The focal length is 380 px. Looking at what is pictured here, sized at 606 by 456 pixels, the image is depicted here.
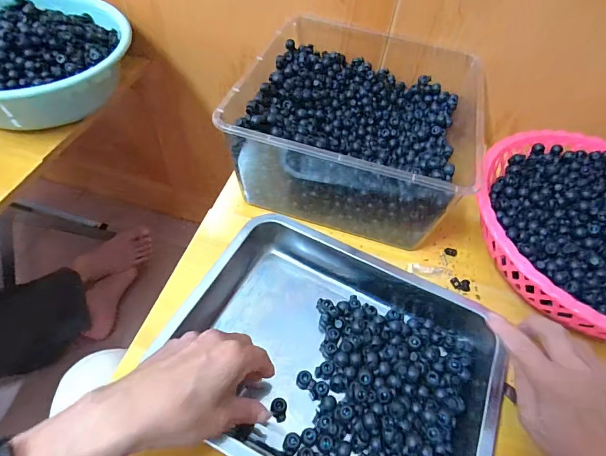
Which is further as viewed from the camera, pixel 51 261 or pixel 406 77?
pixel 51 261

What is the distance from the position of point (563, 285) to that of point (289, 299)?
31.0 cm

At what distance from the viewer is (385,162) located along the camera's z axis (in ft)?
1.77

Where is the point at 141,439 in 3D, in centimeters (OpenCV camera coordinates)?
(-10.7, 14.0, 25.4)

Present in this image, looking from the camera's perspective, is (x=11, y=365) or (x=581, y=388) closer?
(x=581, y=388)

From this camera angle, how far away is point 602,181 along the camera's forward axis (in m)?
0.51

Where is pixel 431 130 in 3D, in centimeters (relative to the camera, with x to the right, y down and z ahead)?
(18.9, -14.3, 56.6)

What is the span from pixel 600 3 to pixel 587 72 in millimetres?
92

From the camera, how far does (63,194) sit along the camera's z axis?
3.535ft

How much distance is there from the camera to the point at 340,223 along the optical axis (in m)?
0.52

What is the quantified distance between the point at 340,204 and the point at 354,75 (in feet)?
0.79

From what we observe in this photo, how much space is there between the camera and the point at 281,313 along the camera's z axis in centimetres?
44.8

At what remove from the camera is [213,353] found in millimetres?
297

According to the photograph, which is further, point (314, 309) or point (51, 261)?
point (51, 261)

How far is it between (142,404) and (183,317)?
4.89 inches

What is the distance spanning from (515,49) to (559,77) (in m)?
0.08

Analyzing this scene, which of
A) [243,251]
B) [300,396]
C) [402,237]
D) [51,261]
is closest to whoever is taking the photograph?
[300,396]

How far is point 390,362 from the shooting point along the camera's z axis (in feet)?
1.29

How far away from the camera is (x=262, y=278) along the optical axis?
0.47m

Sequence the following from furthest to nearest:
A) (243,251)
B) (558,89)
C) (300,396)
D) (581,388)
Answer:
1. (558,89)
2. (243,251)
3. (300,396)
4. (581,388)

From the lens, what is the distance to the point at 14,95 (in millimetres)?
529

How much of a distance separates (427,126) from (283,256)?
0.29 meters

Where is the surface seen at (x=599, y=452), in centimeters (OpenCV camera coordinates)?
(22.6, 17.1, 28.9)
